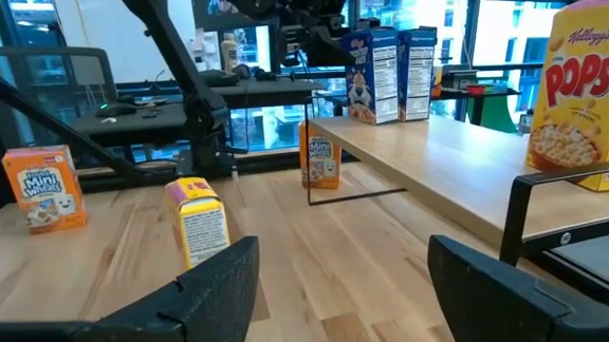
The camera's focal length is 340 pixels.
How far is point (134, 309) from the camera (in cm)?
6.2
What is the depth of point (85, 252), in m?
0.462
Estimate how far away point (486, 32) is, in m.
3.319
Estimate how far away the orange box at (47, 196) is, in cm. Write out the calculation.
Actual size ≈ 12.7 cm
Endpoints: (33, 148), (57, 230)
Apparent size = sqrt((57 - 33)^2 + (230 - 148)^2) = 85 px
Depth = focal length * actual size / apparent size = 340 * 12.7 / 85 = 50.8 cm
